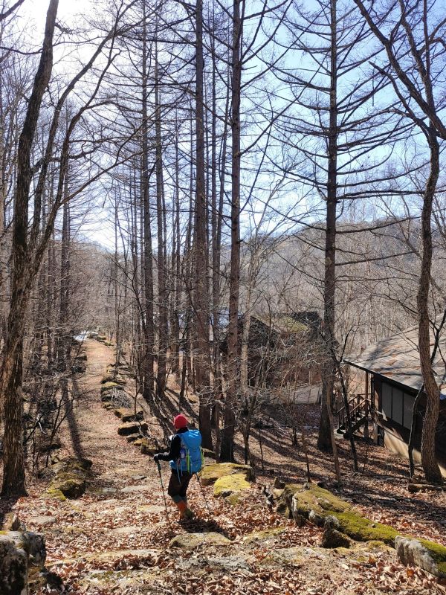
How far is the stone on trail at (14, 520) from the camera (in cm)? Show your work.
Edge pixels: (0, 527), (25, 528)
Real size ≈ 37.5 cm
Size in pixels = √((25 - 0)² + (528 - 527)²) = 25 px
Focal length ≈ 430 px
Depth = focal length · real size / size in pixels = 430 · 37.5 / 25 = 645.0 cm
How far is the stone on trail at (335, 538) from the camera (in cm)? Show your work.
Edge pixels: (321, 540), (350, 540)
Real size ≈ 35.4 cm
Size in pixels = 350 - 321 = 29 px
Depth = focal length · real size / size in pixels = 430 · 35.4 / 29 = 524.9 cm
